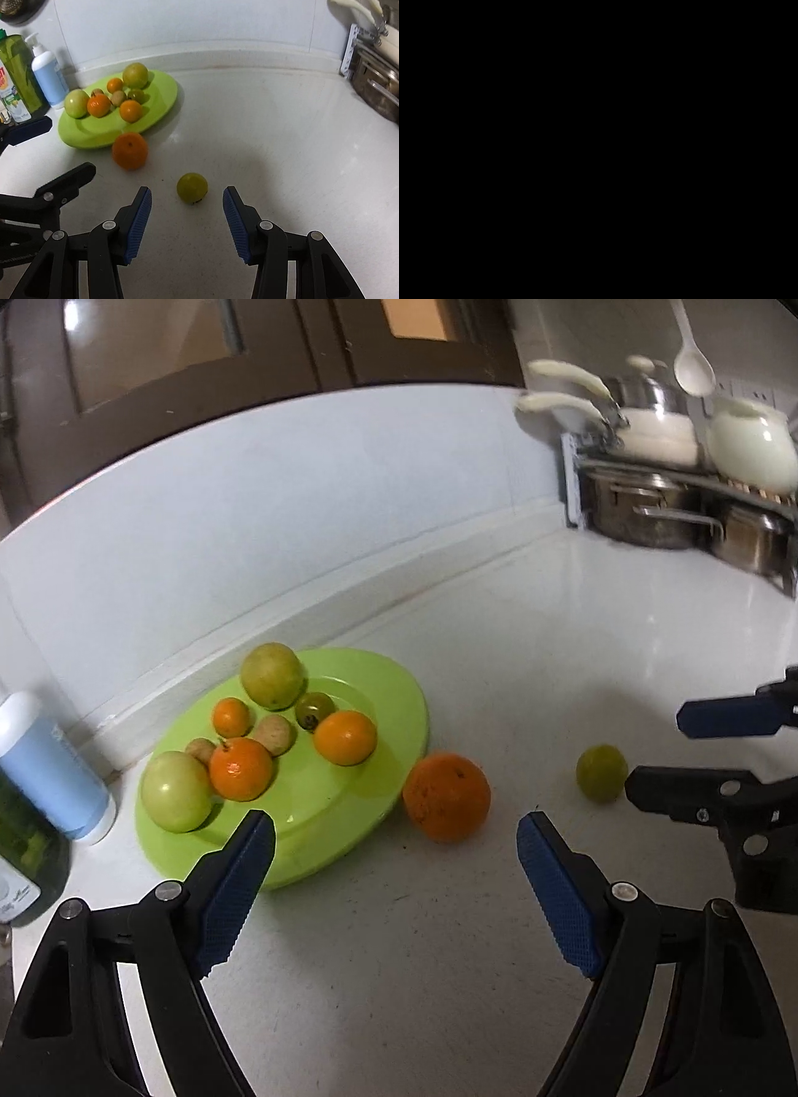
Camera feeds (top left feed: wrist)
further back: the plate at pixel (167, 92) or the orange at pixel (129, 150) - The plate
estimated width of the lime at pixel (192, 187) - 3.0 cm
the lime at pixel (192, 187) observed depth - 16.1 cm
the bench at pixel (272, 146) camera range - 21.4 cm
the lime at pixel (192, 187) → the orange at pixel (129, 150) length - 7.6 cm
